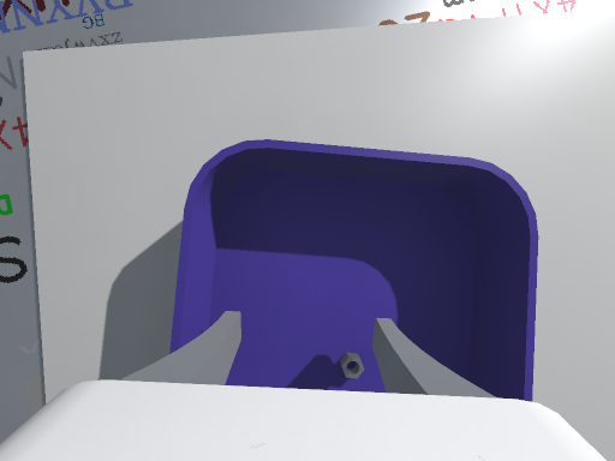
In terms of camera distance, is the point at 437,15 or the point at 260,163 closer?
the point at 260,163

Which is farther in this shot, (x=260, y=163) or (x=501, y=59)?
(x=501, y=59)

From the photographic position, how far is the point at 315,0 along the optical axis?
0.440 ft

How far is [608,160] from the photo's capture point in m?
0.134

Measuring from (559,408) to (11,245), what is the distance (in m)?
0.294

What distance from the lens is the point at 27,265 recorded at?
0.123 m

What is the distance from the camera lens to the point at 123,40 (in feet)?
0.425

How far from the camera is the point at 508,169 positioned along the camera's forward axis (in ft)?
0.432

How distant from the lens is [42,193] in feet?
0.402

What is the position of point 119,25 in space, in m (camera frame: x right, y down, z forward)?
(-0.100, -0.109, 0.130)

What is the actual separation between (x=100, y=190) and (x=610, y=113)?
27.6 cm

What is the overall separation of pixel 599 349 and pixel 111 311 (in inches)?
9.99

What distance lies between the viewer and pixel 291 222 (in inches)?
4.86

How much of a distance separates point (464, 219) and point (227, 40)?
6.12 inches

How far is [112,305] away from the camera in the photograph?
12.2cm

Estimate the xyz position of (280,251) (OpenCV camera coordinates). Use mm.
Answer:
(-14, 11, 123)
